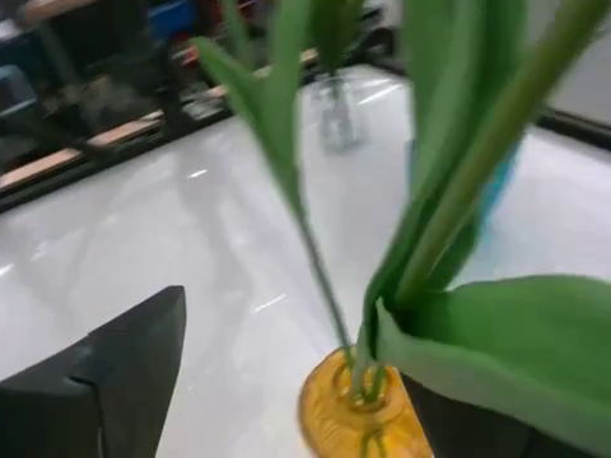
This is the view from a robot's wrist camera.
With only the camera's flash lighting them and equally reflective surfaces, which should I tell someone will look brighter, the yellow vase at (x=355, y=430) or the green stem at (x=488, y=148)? The green stem
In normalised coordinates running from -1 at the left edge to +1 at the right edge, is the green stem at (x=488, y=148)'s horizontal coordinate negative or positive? Positive
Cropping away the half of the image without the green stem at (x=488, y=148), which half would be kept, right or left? Right
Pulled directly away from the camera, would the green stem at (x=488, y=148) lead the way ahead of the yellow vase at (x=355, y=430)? No
